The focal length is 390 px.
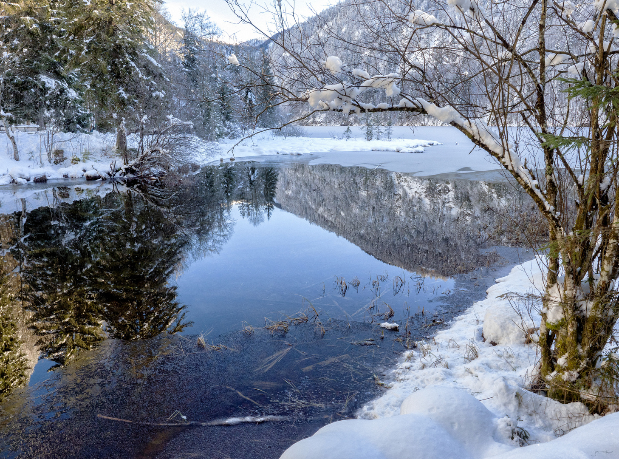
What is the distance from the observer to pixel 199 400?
15.0 feet

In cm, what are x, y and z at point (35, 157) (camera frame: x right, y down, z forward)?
(-1524, -399, 2184)

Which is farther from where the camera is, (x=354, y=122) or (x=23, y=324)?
(x=354, y=122)

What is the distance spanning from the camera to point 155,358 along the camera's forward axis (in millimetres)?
5438

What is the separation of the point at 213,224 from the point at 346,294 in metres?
7.14

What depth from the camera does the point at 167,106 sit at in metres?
23.2

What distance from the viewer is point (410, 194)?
17.2 m

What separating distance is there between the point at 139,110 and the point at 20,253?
45.2 ft

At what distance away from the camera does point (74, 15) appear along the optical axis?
21.0 metres

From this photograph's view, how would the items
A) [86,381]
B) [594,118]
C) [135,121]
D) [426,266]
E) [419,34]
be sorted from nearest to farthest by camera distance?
[594,118]
[419,34]
[86,381]
[426,266]
[135,121]

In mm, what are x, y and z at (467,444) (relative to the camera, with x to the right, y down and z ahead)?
(1157, 1575, 2871)

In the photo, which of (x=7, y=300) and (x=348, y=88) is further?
(x=7, y=300)

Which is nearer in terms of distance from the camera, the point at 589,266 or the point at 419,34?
the point at 589,266

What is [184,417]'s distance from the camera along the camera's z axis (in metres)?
4.25

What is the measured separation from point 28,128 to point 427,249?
25.5m

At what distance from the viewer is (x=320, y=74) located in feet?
12.4

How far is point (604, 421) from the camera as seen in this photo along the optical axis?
2.58m

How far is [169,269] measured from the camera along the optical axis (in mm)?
9078

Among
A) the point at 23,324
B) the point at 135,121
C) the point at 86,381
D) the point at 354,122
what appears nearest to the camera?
the point at 86,381

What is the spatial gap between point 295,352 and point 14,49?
26.1m

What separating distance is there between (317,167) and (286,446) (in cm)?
2448

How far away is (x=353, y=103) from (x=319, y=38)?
0.83 m

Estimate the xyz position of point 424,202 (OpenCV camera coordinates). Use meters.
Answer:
(4.51, -1.04, 15.41)
